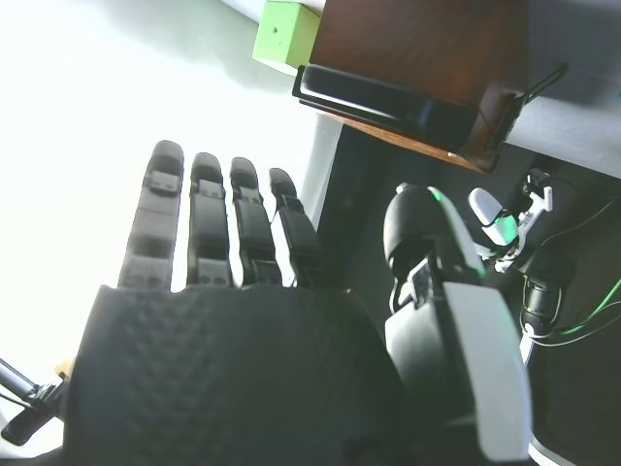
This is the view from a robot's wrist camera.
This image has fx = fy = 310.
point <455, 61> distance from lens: 183 mm
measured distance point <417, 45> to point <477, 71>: 41 mm
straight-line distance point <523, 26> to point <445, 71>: 72 mm
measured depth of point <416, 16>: 189 mm
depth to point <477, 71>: 179 mm
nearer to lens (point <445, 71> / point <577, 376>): Point <445, 71>
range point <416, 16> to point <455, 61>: 40 mm
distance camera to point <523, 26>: 194 mm
